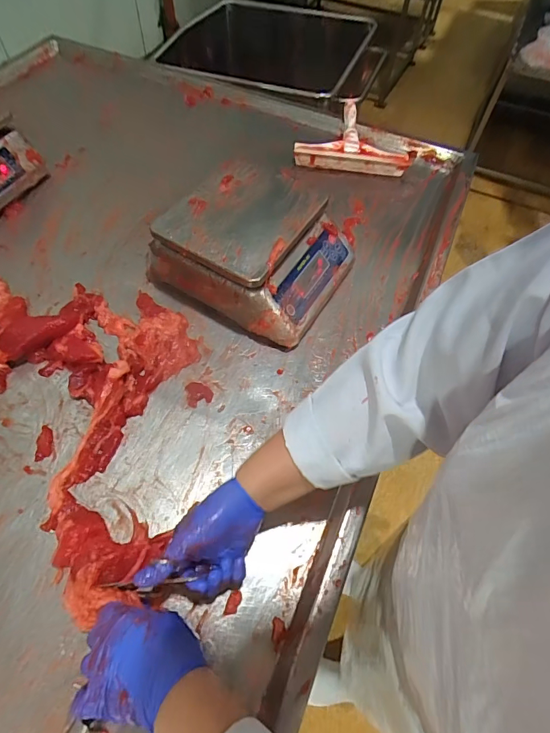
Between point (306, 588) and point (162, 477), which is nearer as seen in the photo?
point (306, 588)

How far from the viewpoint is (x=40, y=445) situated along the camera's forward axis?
522 mm

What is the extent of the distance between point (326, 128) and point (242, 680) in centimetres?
103.3

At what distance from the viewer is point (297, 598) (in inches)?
18.03

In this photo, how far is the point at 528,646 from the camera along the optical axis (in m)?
0.148

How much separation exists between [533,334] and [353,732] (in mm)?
1284

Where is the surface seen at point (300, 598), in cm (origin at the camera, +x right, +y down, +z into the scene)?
(2.9, 26.3, 45.8)

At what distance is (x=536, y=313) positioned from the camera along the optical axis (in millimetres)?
246

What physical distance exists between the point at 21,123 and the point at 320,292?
108.4cm

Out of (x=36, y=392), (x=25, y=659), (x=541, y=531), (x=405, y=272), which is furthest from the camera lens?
(x=405, y=272)

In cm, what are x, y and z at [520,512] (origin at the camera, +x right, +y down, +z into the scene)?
(10.6, 6.3, 17.6)

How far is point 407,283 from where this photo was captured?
695 millimetres

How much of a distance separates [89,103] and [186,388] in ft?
3.611

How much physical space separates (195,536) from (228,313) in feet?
1.138

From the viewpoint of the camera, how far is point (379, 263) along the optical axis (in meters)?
0.741

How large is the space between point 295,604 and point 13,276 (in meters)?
0.650

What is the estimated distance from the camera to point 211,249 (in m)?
0.571

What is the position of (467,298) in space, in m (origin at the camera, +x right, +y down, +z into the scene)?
(0.154, -0.055, 0.326)

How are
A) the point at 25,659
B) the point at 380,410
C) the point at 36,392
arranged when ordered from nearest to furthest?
the point at 380,410, the point at 25,659, the point at 36,392

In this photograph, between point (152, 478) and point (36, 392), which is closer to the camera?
point (152, 478)

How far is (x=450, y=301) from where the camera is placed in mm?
346

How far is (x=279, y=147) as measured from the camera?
2.774 feet

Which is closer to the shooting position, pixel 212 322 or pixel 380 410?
pixel 380 410
